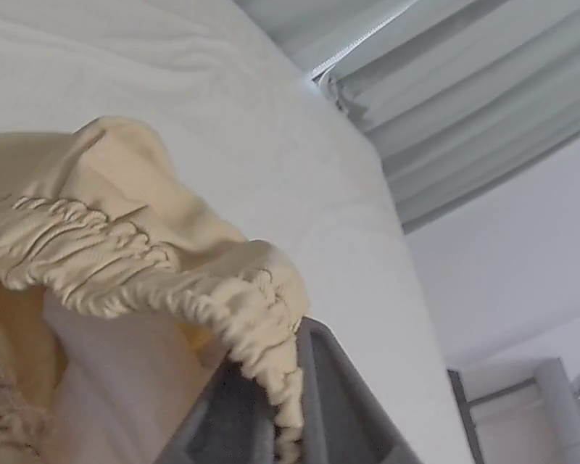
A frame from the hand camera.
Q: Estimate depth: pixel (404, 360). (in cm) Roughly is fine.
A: 94cm from the camera.
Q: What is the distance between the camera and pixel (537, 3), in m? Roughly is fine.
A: 1.07m.
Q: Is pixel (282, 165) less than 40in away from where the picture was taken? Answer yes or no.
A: Yes
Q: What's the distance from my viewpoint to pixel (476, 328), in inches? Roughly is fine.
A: 79in or so.
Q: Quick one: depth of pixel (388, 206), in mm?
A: Close to 1477mm.
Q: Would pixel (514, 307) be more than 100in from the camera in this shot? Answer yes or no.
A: No
